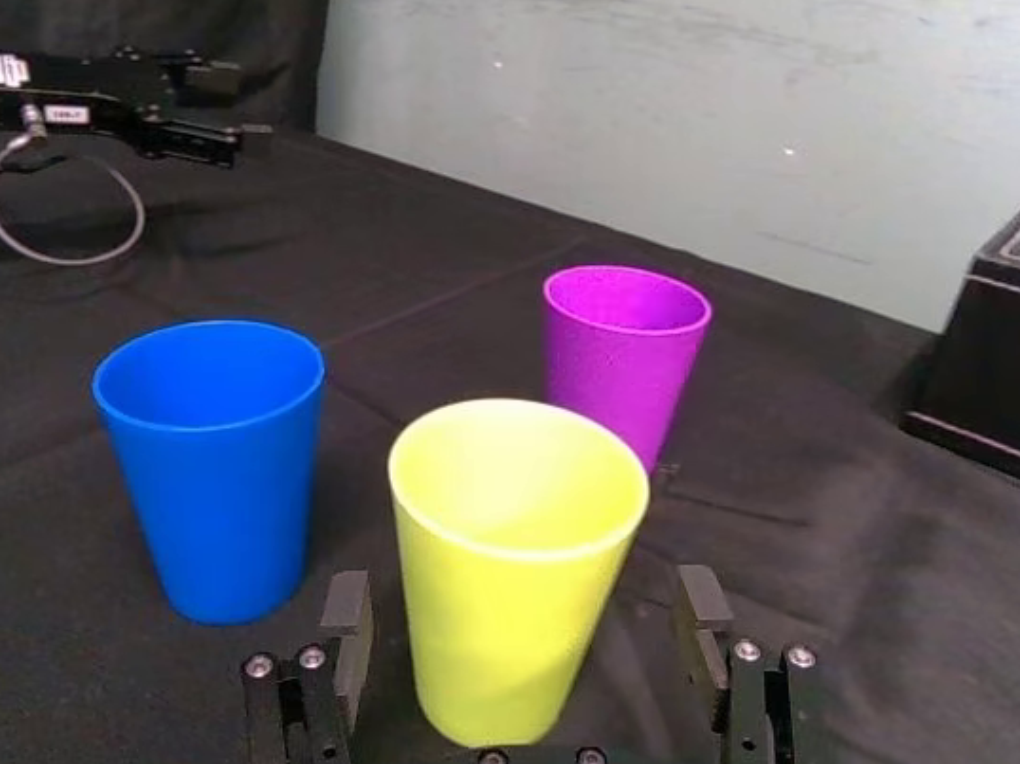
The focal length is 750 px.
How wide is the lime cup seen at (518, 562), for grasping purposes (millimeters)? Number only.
54
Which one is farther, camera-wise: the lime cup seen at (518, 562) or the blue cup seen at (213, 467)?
blue cup
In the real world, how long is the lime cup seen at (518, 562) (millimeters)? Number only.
94
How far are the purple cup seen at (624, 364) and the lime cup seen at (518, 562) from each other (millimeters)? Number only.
125
